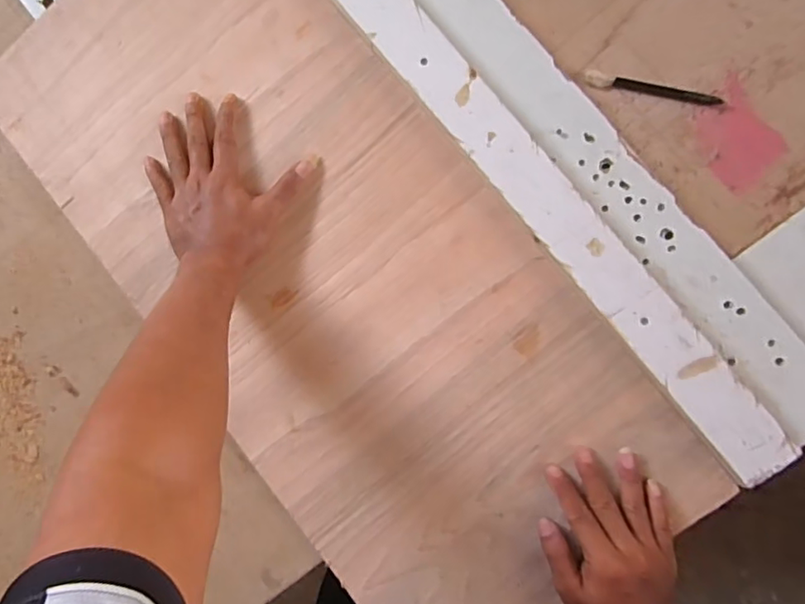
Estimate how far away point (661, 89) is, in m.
0.503
